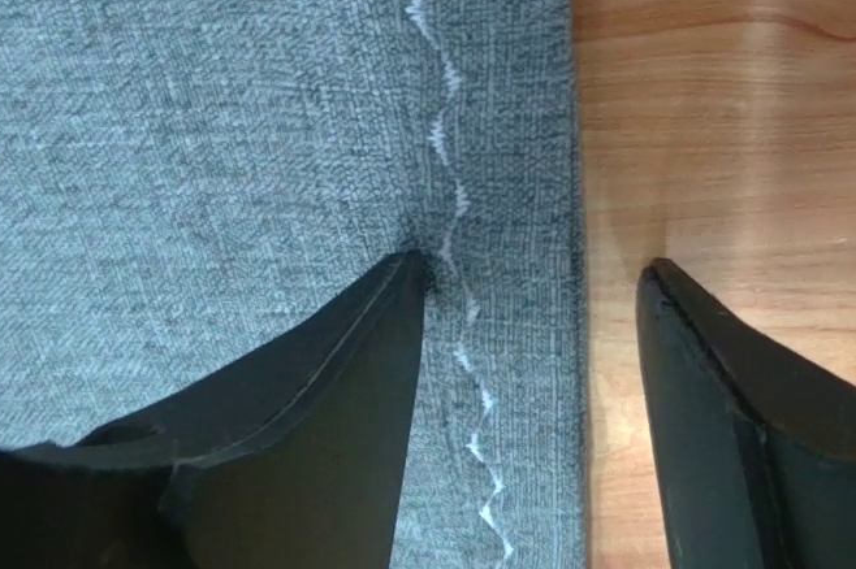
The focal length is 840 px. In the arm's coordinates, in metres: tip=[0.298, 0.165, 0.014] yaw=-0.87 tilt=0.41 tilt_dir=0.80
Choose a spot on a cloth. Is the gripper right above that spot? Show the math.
Cloth: pixel (143, 63)
Spot straight below the gripper: (530, 277)
Error right in the image: about -0.062 m
Error up in the image: about 0.040 m
Image right, in the arm's axes = (cos(yaw), sin(yaw)) = (cos(-0.87), sin(-0.87)) = (0.645, -0.764)
Image up, in the arm's axes = (-sin(yaw), cos(yaw)) = (0.764, 0.645)
Move = error right * image right + error up * image up = -0.062 * (0.645, -0.764) + 0.040 * (0.764, 0.645) = (-0.009, 0.073) m
New position = tip + move = (0.298, 0.165) + (-0.009, 0.073) = (0.289, 0.238) m
Distance to move = sqrt((-0.009)^2 + 0.073^2) = 0.074 m
Lined up (within 0.02 m)? 0.074 >= 0.02, so no
